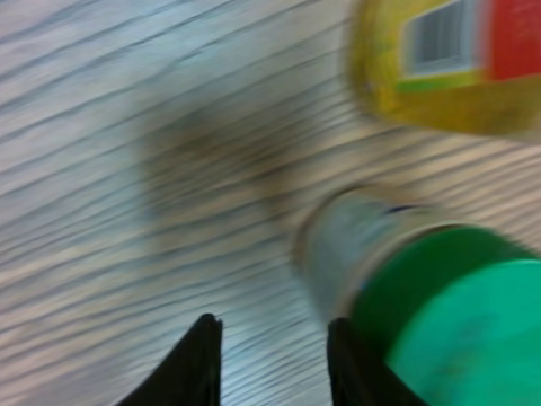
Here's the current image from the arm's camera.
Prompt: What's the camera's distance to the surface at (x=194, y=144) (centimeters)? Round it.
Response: Roughly 14 centimeters from the viewpoint.

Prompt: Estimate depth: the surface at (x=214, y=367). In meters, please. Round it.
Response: The surface at (x=214, y=367) sits about 0.09 meters away.

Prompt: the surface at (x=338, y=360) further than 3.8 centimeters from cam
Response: yep

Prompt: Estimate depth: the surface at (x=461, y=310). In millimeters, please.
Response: That's 86 millimeters.

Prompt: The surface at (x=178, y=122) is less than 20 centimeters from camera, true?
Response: yep

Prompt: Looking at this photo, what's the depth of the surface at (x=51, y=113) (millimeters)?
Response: The depth is 133 millimeters.

